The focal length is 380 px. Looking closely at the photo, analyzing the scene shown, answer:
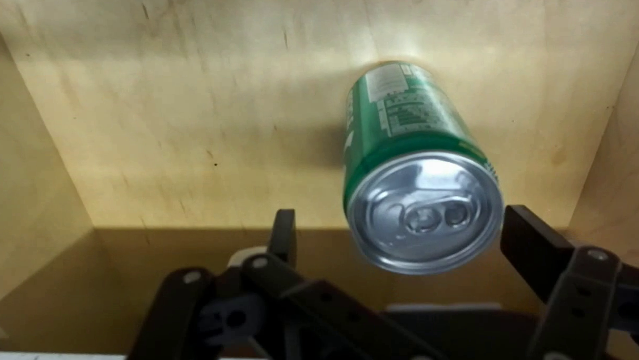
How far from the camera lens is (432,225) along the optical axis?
136mm

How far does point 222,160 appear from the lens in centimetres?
25.1

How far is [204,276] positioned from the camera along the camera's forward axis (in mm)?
107

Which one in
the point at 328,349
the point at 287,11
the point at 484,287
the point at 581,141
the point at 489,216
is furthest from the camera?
the point at 484,287

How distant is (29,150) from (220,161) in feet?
0.369

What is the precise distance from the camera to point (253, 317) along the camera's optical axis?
10.9 centimetres

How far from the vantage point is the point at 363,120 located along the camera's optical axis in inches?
6.35

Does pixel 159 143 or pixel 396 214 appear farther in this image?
pixel 159 143

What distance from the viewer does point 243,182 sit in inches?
10.20

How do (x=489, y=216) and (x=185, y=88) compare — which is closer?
(x=489, y=216)

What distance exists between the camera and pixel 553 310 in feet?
0.269

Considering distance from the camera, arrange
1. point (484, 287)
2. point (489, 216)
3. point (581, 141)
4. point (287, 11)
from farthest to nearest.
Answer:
point (484, 287)
point (581, 141)
point (287, 11)
point (489, 216)

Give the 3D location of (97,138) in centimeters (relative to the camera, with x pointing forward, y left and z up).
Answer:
(25.0, 14.3, 2.6)

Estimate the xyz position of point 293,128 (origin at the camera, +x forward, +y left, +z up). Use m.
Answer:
(0.234, 0.016, 0.031)

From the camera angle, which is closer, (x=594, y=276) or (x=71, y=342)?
(x=594, y=276)

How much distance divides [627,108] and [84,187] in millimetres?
339

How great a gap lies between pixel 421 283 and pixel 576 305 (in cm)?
21.6

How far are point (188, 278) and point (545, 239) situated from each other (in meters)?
0.114

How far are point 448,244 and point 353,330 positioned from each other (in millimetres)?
74

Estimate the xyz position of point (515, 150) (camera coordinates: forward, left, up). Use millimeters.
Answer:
(231, -119, 18)

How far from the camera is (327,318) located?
0.083 m

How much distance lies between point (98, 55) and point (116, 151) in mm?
63

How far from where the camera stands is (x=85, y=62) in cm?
22.2
